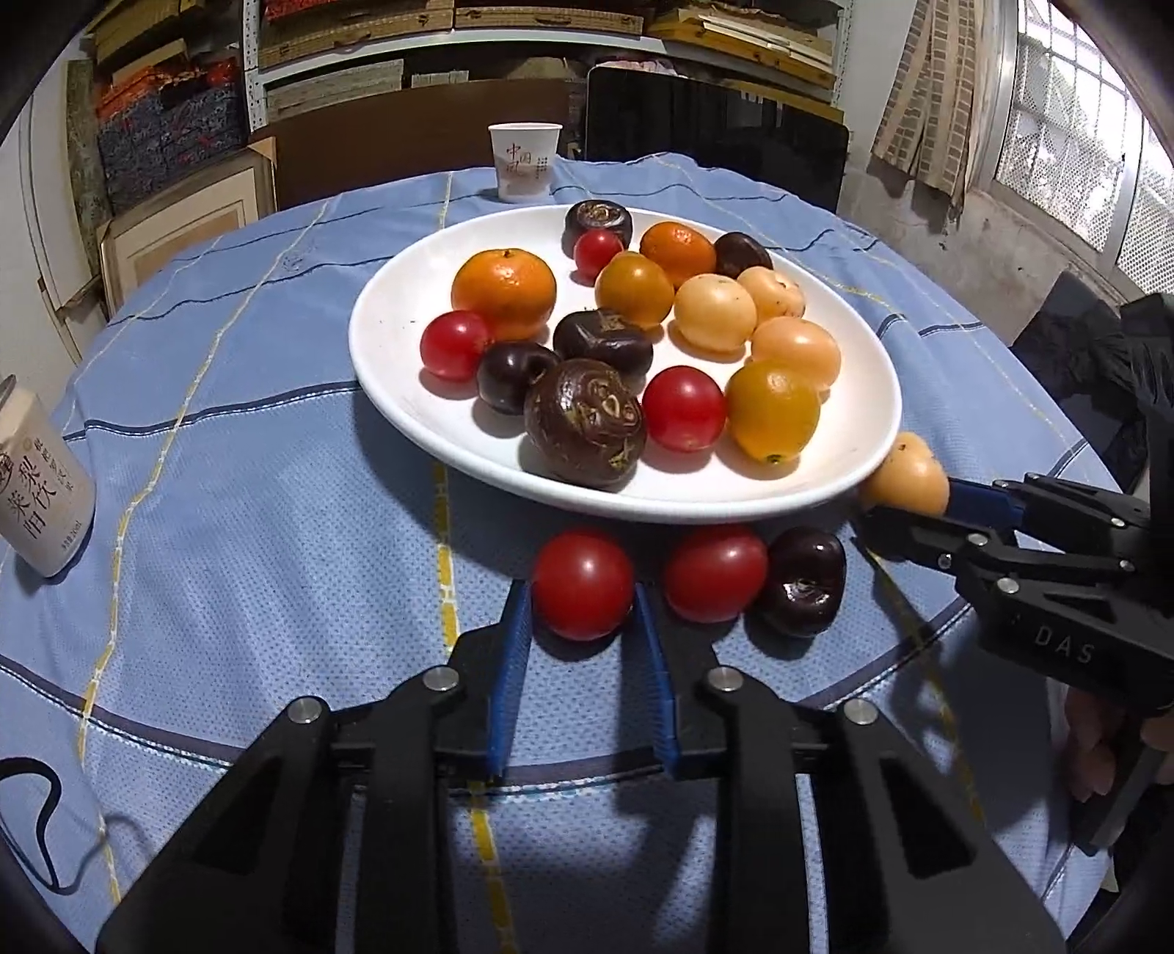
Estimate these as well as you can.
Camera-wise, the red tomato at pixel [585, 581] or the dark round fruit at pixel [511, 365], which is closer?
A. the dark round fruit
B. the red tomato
B.
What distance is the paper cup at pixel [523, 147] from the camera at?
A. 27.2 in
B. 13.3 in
B.
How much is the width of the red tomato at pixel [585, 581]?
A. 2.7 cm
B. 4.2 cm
A.
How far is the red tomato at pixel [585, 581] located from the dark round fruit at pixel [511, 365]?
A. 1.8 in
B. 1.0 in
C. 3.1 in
C.
